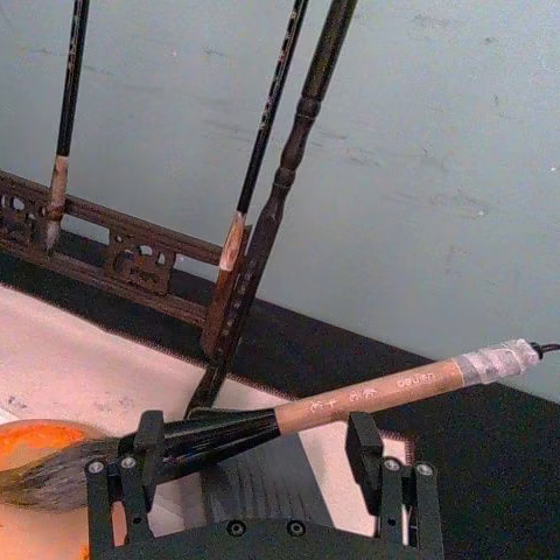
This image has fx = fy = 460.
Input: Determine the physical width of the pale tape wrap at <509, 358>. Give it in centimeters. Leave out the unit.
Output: 1.4
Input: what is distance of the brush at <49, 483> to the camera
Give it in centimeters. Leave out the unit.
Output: 20.5
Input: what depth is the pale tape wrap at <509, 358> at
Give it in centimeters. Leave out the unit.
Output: 19.0
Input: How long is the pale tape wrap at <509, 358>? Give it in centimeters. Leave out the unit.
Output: 3.1
